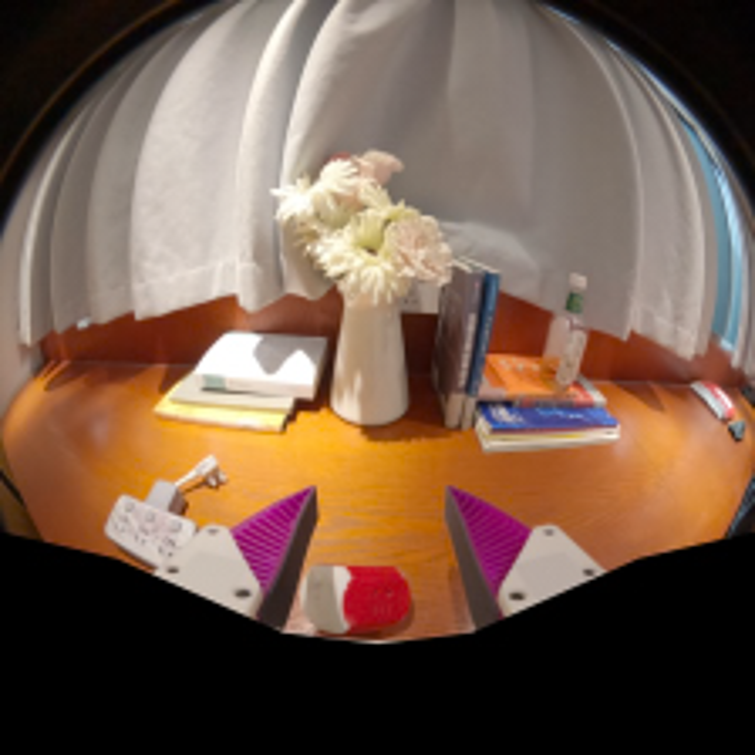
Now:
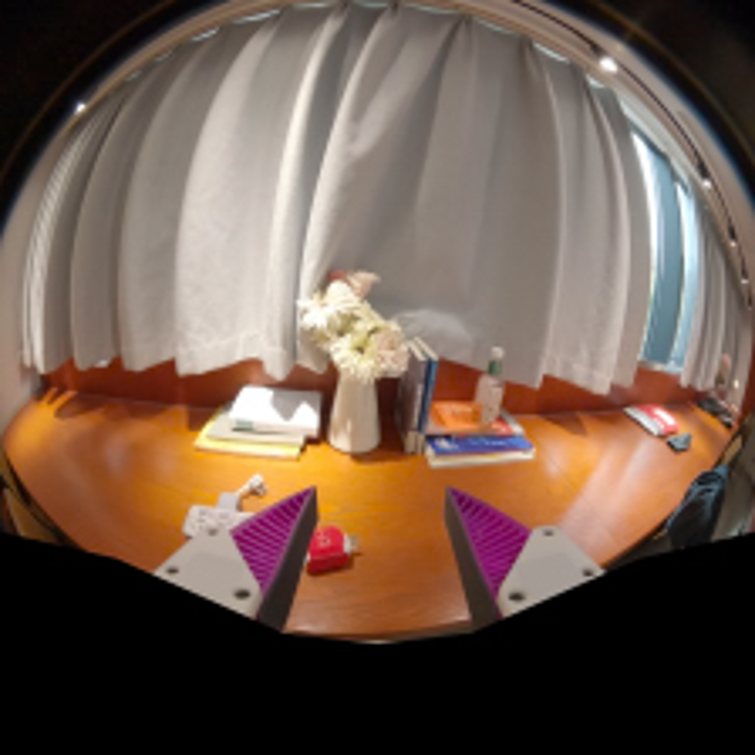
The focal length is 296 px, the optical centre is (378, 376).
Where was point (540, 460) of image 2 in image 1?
[626, 441]
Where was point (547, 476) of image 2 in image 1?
[636, 467]
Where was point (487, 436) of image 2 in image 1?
[561, 405]
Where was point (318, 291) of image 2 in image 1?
[306, 177]
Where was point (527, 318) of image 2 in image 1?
[610, 240]
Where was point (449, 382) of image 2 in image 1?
[510, 325]
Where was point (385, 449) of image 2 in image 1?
[415, 421]
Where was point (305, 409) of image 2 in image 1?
[298, 360]
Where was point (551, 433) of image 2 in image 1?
[630, 406]
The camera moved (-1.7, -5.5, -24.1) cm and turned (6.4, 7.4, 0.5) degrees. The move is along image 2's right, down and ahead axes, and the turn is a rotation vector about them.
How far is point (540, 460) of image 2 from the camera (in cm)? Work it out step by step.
Same point in image 1: (626, 441)
Lens distortion: too large to triangulate
Depth ≈ 66.7 cm
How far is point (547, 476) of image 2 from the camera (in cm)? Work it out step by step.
Same point in image 1: (636, 467)
Lens distortion: too large to triangulate
Depth ≈ 60.0 cm
